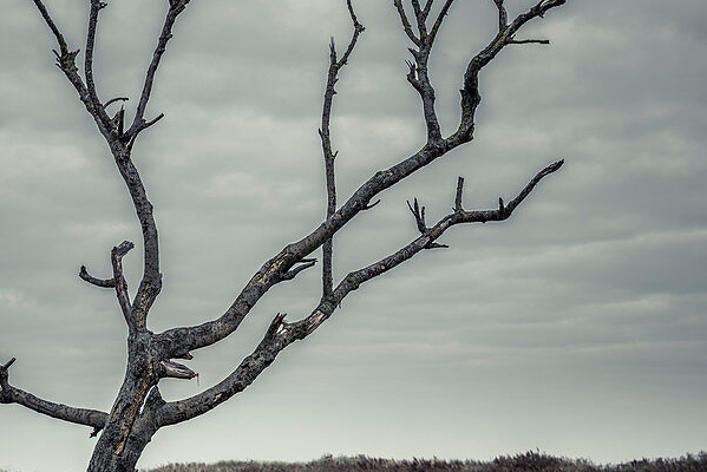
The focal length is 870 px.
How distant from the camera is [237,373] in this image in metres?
9.50

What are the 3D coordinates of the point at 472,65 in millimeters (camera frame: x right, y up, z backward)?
(1391, 2014, -10698)

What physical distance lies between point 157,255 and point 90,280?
2.84 ft

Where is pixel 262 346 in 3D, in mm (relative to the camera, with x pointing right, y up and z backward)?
(-1043, -1264, -9794)

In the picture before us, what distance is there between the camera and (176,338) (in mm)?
9367

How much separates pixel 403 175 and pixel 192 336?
322cm

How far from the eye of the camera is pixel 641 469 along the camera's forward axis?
66.6 meters

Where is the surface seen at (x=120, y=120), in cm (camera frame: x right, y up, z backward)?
(-272, 135, -1002)

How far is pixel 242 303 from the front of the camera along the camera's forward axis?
975 cm

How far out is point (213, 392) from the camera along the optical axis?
9.38m

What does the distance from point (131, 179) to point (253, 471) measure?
70.6 m

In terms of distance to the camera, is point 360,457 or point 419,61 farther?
point 360,457

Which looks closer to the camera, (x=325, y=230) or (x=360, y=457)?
(x=325, y=230)

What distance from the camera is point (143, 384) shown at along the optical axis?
9.00 meters

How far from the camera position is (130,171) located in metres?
10.2

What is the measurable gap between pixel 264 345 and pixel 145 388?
1492 millimetres

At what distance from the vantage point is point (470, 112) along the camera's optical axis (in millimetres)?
10938

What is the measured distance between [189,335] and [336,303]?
194cm

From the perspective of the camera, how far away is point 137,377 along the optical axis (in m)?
9.03

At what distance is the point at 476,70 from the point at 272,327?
393 cm
